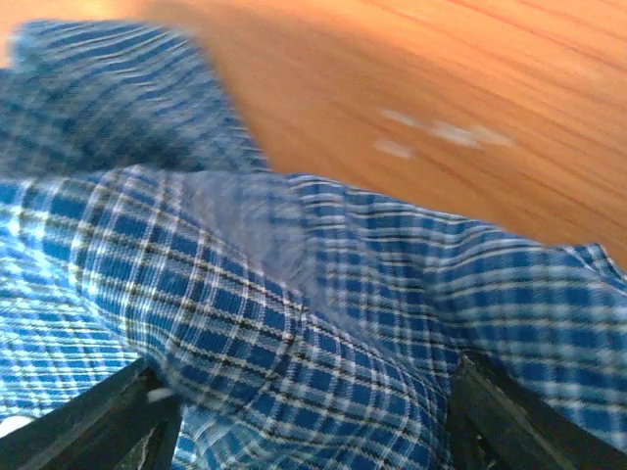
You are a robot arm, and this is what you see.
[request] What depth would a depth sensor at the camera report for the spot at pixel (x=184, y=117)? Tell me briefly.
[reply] Somewhere near 12.9 centimeters.
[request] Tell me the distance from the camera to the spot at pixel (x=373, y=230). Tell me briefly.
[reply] The camera is 11.2 centimeters from the spot at pixel (x=373, y=230).
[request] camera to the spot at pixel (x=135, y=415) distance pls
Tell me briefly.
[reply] It's roughly 7.3 centimeters from the lens.
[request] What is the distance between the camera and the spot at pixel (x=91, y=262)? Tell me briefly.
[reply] Roughly 7.3 centimeters.
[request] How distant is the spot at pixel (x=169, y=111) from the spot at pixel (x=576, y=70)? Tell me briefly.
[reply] 11.7 centimeters
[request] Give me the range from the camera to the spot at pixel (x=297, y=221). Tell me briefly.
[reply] The camera is 11.1 centimeters from the spot at pixel (x=297, y=221).
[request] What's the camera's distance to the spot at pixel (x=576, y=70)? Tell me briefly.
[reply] About 9.1 centimeters from the camera.
